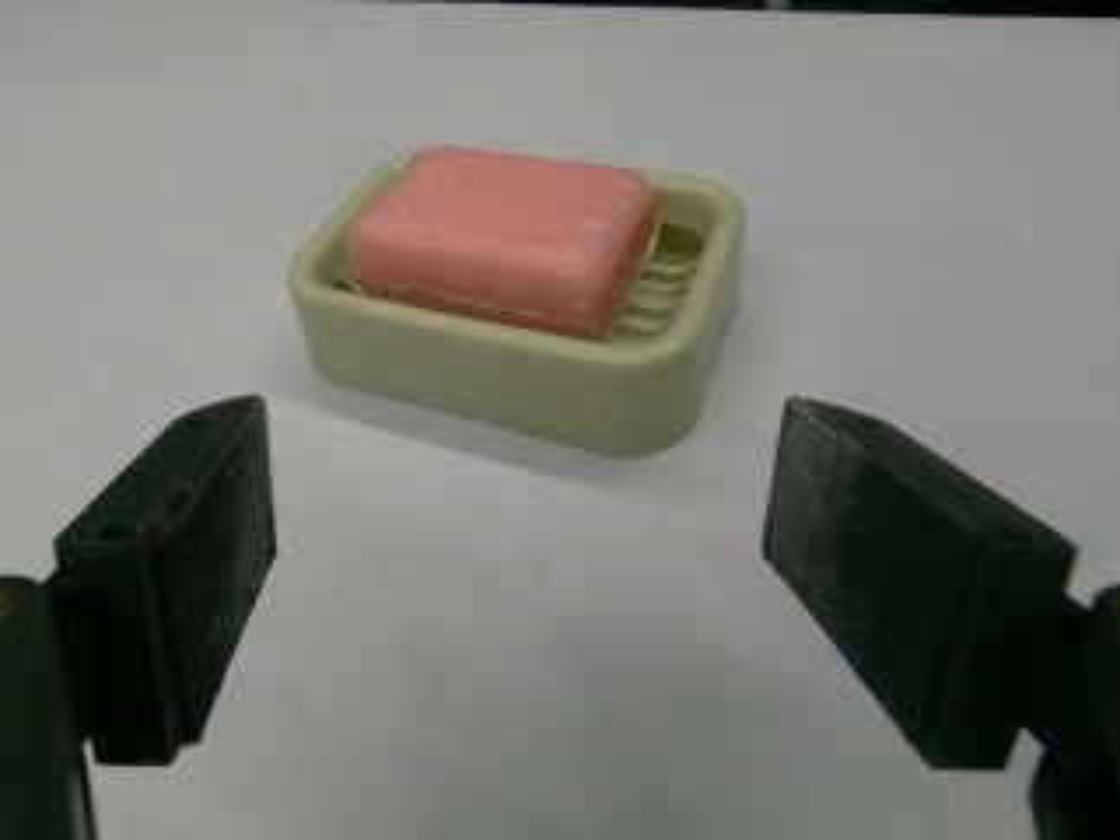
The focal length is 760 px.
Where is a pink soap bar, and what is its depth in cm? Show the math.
Position in the image: (498, 236)
Endpoints: (362, 213), (638, 259)
Apparent size = √((638 - 362)² + (259 - 213)²) = 280 px
Physical size ≈ 7.8 cm
Distance = focal length × physical size / apparent size = 760 × 7.8 / 280 = 21.2 cm
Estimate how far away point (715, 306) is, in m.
0.194
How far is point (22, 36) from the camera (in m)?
0.497
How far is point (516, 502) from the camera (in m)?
0.197
